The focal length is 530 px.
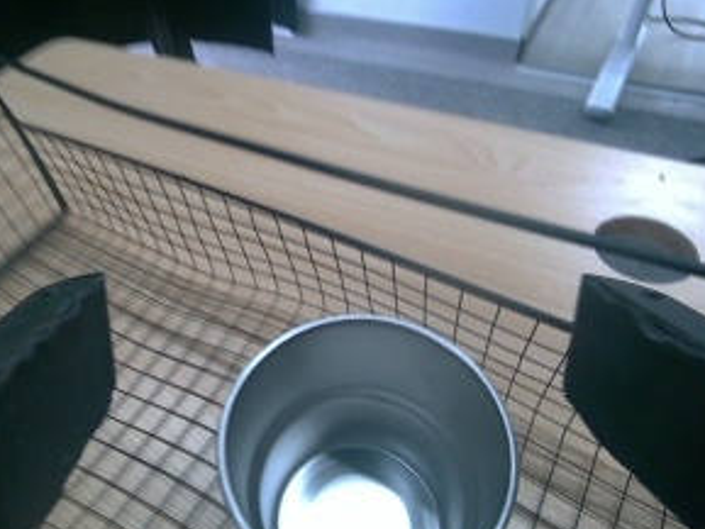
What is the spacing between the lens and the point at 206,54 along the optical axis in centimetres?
183.4

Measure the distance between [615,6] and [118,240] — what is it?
211.0 centimetres

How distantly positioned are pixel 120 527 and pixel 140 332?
0.097m

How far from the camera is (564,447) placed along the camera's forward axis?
226 mm

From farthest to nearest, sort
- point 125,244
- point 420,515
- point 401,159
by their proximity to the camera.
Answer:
point 401,159 → point 125,244 → point 420,515

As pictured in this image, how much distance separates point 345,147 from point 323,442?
8.81 inches

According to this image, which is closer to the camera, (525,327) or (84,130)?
(525,327)

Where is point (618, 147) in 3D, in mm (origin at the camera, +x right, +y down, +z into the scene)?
(678, -302, 1449)

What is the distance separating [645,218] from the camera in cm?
31.9

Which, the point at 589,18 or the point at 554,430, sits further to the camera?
the point at 589,18

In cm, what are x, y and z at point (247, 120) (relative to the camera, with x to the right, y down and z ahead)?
(-8.1, -11.1, 40.3)

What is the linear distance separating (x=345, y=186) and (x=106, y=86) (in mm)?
261

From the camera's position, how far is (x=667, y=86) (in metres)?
1.595

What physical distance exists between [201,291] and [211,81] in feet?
0.785

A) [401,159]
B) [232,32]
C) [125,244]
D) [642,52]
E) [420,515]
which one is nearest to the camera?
[420,515]

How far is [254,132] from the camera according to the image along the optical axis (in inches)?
15.38

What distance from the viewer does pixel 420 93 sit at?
5.442 feet

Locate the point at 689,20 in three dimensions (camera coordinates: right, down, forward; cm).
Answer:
(108.2, -79.2, 185.0)

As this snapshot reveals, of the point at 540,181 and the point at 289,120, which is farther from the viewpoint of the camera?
the point at 289,120

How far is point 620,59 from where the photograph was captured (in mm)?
1598

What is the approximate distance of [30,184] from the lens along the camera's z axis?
1.158 feet

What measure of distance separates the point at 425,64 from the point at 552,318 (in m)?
1.732

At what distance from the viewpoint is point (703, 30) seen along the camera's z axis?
1796 millimetres
